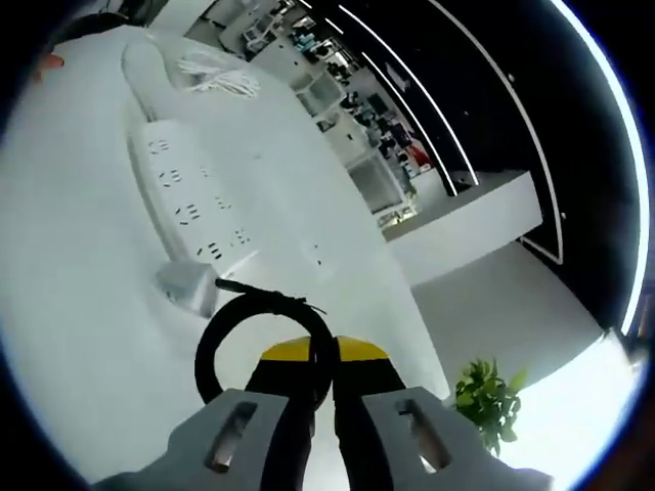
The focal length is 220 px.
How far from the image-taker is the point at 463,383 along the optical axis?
48.2 centimetres

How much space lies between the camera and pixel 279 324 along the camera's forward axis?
0.858 feet

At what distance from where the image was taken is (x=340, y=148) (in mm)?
2056

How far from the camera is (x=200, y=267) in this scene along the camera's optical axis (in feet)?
0.50

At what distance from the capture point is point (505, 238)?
77.32 inches

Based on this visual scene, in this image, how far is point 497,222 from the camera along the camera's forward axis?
6.414 ft

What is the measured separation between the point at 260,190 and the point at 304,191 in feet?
0.49

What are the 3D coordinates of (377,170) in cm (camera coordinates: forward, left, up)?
(139.0, -34.7, 51.0)

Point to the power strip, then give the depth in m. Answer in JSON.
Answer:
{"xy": [189, 195], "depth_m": 0.185}

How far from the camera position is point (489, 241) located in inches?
81.15

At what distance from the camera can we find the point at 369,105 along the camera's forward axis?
4.46 meters

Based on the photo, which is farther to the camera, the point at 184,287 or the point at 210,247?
the point at 210,247

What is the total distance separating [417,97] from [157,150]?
18.274 feet

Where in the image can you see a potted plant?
(486, 401)

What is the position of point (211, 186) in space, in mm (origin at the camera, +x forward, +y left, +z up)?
(214, 130, 66)

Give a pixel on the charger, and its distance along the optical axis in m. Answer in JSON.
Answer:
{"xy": [186, 287], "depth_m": 0.141}

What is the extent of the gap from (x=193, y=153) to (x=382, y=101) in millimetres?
5547

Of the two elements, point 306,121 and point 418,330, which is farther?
point 418,330

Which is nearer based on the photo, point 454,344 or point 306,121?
point 306,121

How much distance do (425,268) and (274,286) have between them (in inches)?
100.99
